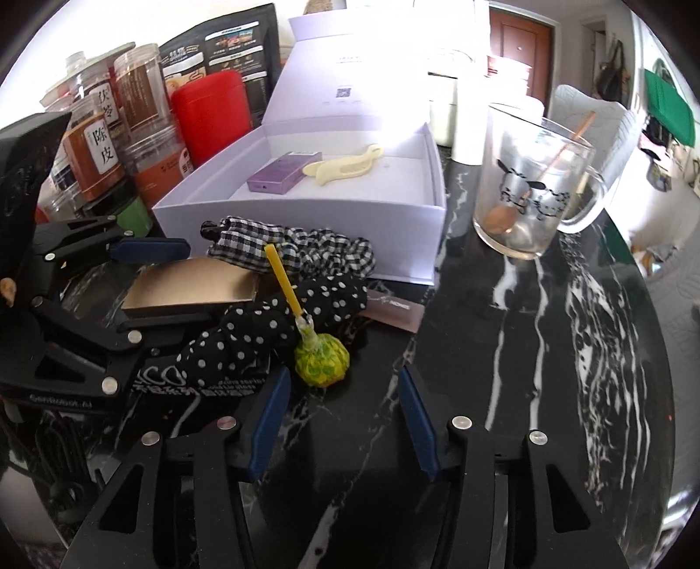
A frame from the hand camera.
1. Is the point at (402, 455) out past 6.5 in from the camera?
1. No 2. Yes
1.
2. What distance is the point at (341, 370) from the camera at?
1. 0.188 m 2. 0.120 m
2.
